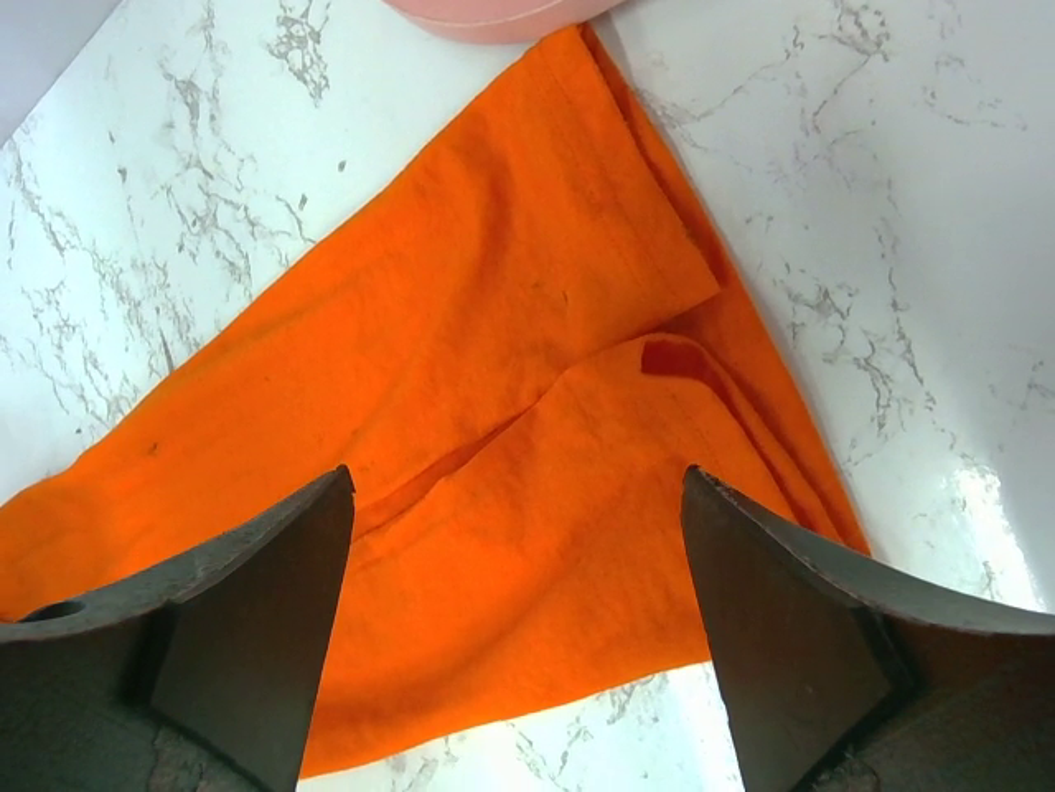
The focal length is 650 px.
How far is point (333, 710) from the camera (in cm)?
28.7
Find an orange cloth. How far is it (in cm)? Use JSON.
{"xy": [525, 337], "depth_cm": 23.5}
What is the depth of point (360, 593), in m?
0.28
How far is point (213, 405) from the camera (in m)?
0.32
